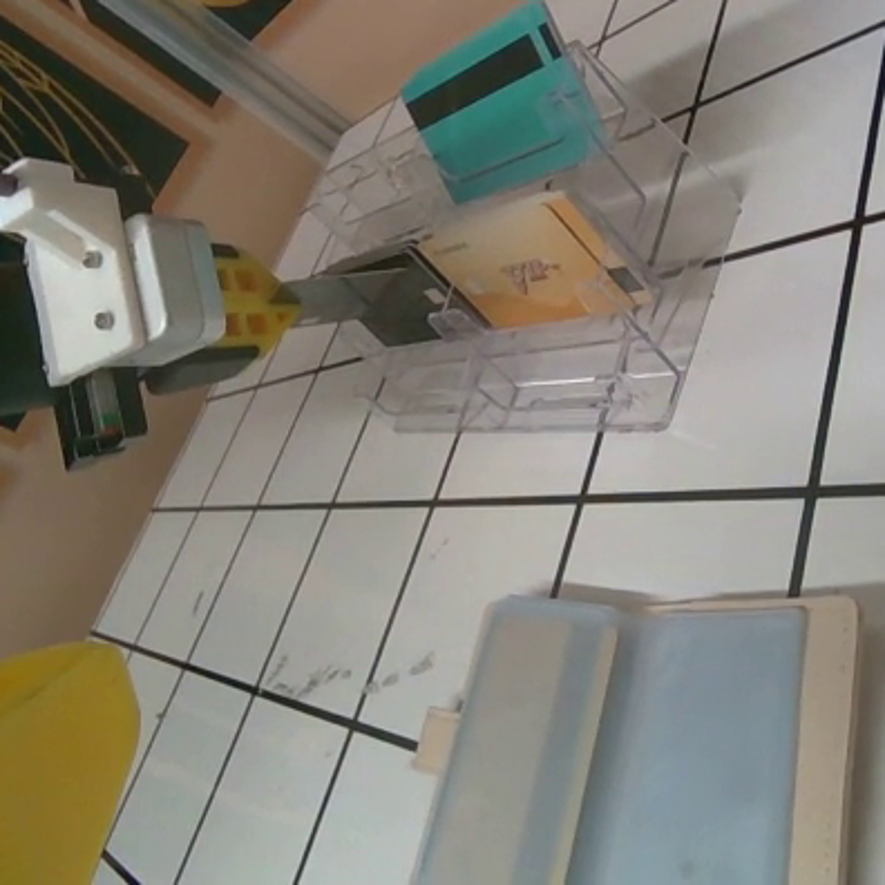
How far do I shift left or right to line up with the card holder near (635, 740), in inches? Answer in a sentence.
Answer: To line the gripper up with the card holder near (635, 740), it needs to move 0.9 in right.
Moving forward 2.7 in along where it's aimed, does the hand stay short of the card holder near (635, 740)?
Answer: Yes.
